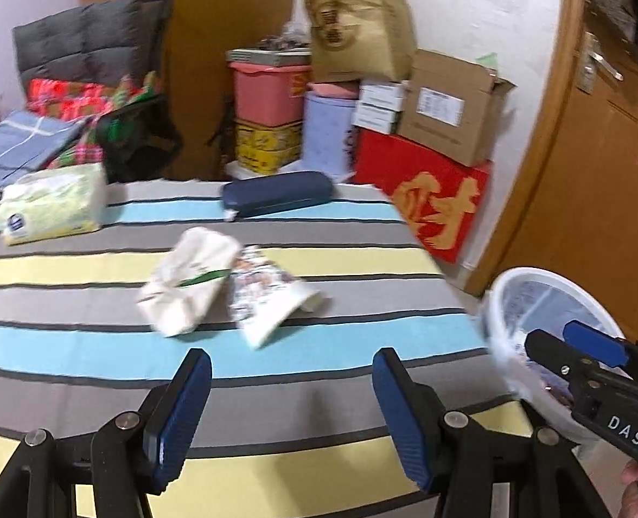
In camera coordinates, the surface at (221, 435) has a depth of 7 inches.
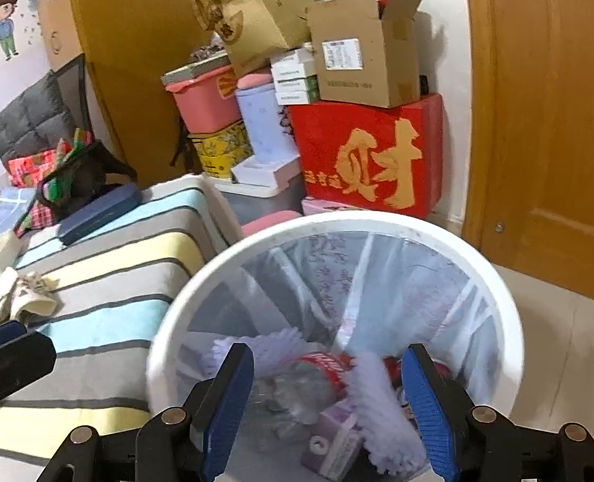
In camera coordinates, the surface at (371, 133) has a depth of 30 inches.
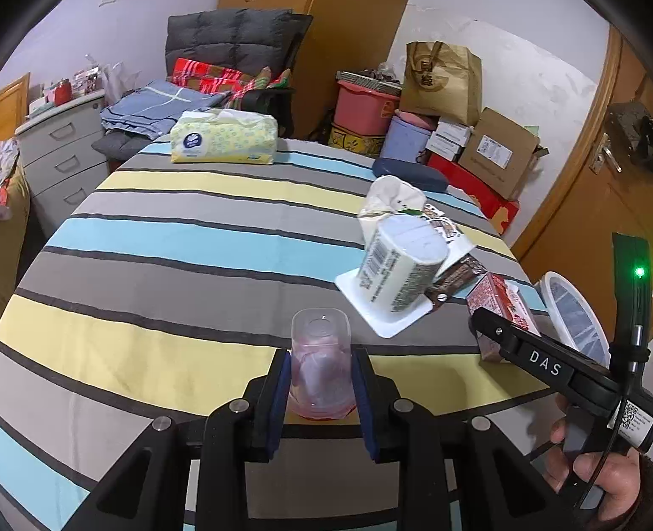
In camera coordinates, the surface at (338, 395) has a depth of 4 inches.
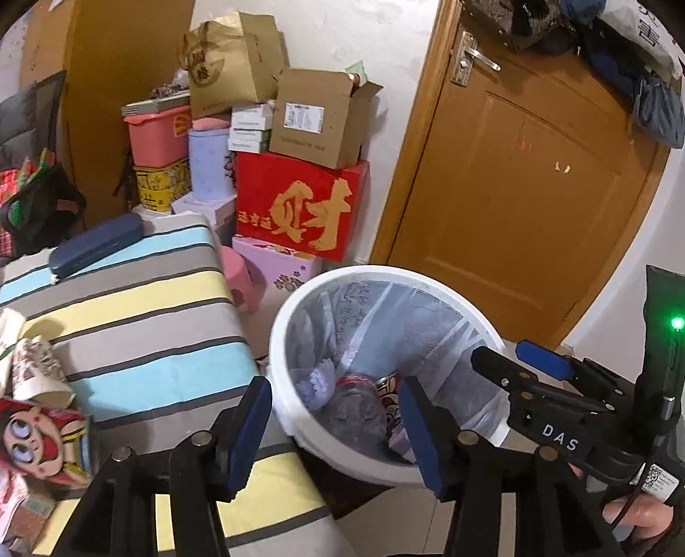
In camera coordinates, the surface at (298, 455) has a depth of 7 inches.
